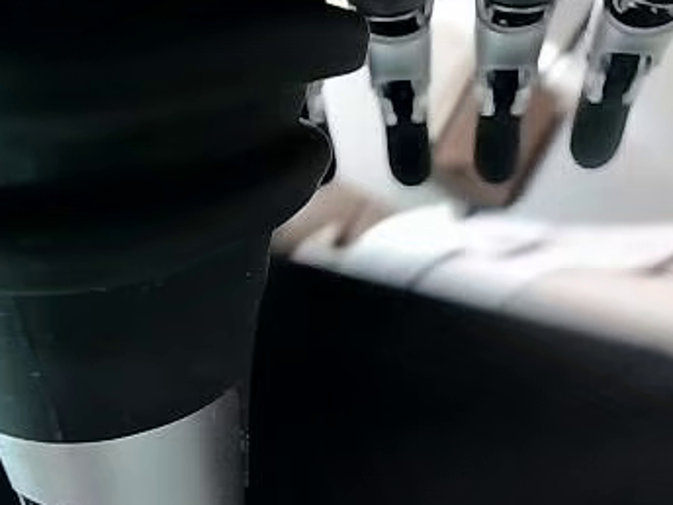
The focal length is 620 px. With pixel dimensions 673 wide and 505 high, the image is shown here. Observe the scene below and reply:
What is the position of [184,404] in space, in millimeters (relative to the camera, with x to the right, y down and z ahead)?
(-15, 15, 62)

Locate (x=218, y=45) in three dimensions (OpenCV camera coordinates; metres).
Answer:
(-0.009, -0.015, 0.050)

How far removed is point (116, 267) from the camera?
0.05 metres

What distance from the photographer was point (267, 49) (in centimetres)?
5.5

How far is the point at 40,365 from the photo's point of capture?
5.6cm

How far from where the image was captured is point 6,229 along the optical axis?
48 mm

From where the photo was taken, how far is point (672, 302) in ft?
1.60

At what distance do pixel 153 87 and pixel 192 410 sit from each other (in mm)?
32

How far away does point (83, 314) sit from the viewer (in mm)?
53

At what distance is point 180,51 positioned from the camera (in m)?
0.05

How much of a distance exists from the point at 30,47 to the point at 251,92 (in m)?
0.02

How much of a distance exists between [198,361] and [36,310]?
0.01 meters

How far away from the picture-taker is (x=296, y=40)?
59 millimetres

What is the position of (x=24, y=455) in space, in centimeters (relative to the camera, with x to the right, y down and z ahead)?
(-3.1, 2.0, 6.3)

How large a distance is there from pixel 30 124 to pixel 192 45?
0.041 ft

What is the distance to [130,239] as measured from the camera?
0.05m
